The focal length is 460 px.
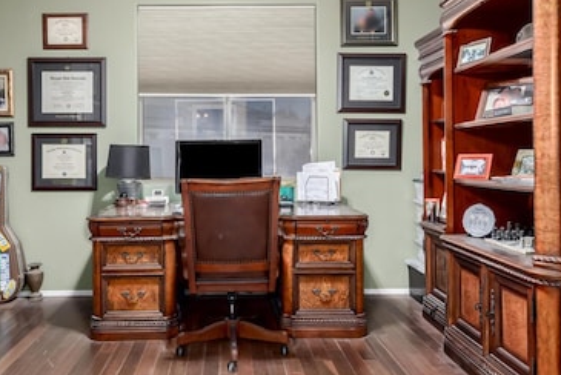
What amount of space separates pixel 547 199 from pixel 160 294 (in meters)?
2.19

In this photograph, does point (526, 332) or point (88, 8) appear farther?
point (88, 8)

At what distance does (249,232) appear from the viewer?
2.61m

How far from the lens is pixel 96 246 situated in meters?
2.88

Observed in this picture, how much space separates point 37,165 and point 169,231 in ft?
5.06

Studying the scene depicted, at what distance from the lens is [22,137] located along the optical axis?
362 centimetres

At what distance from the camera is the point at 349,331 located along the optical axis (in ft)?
10.2

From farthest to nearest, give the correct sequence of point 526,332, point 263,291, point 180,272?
point 180,272, point 263,291, point 526,332

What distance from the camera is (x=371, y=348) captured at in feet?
9.77

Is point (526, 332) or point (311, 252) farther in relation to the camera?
point (311, 252)

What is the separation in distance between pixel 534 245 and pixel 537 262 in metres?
0.11

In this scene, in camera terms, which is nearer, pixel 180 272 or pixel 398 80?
pixel 180 272

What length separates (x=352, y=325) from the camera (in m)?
3.11

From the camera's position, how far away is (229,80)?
378 centimetres

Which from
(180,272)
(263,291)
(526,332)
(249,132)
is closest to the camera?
(526,332)

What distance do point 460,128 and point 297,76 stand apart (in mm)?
1517

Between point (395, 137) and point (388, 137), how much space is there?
61 mm

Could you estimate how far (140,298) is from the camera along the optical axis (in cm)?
297

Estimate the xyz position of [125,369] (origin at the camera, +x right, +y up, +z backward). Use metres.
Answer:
(-0.87, -1.00, -2.57)

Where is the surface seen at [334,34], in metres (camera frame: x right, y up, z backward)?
(0.44, 1.29, -3.86)

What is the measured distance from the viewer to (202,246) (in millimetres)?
2605

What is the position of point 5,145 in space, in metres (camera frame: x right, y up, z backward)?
(-2.30, 0.35, -3.59)

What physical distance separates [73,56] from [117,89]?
0.47m
